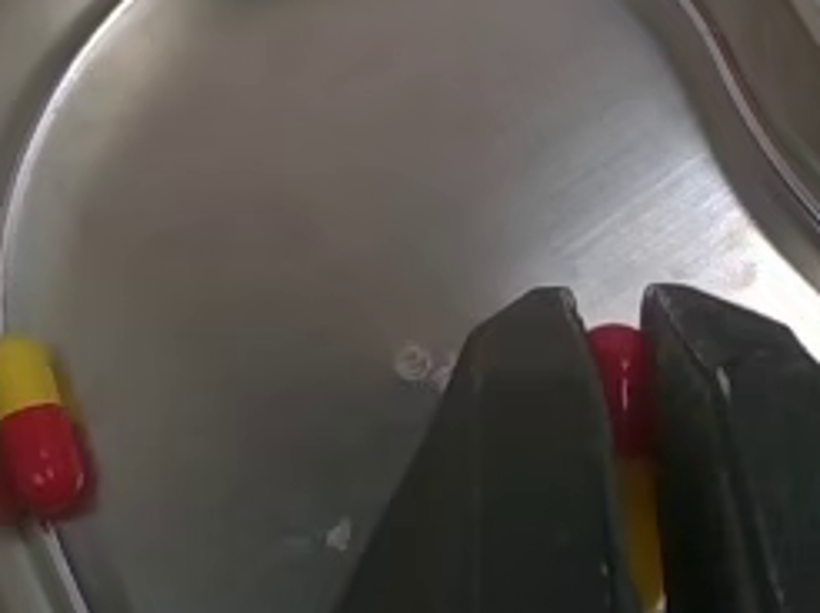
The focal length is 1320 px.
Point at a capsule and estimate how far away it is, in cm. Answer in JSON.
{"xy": [48, 471], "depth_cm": 14.1}
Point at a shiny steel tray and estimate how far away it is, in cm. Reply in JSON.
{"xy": [388, 31], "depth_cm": 17.0}
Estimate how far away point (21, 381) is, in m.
0.145
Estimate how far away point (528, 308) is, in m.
0.093
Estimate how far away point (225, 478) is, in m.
0.149
